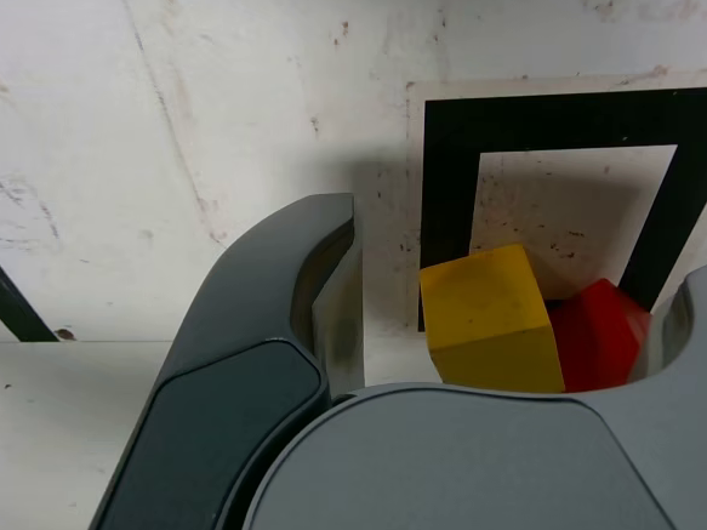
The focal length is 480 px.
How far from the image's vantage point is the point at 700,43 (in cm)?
13.0

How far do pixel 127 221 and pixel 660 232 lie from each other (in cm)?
19.4

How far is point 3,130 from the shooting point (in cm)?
14.5

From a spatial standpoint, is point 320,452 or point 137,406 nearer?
point 320,452

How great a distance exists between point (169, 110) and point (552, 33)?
112 mm

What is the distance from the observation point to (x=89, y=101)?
0.139 metres

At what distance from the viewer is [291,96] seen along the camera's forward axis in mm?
139

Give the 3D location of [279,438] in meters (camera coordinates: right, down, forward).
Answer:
(-0.010, 0.023, 0.063)

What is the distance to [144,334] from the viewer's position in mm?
214

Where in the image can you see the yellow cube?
(489, 320)

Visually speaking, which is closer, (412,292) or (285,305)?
(285,305)

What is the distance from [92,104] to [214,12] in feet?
0.160

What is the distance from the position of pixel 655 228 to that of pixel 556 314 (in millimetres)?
49

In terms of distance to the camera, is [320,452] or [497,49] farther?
[497,49]

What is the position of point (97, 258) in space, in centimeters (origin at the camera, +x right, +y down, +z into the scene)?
(-10.0, -0.2, 18.2)

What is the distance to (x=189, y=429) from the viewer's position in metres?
0.065

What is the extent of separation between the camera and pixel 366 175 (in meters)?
0.157

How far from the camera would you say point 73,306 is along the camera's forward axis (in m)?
0.201
